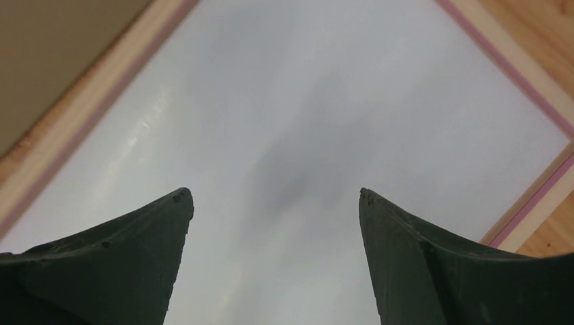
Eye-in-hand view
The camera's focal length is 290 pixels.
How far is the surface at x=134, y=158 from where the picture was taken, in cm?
Around 22.4 centimeters.
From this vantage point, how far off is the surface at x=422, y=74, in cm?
Looks like 23.1 centimeters.
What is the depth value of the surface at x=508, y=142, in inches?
9.6 inches or so.
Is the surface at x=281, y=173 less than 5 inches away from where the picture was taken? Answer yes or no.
No
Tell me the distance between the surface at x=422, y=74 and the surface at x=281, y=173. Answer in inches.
Around 5.5 inches.
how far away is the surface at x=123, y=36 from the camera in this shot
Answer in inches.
The depth is 8.4 inches.
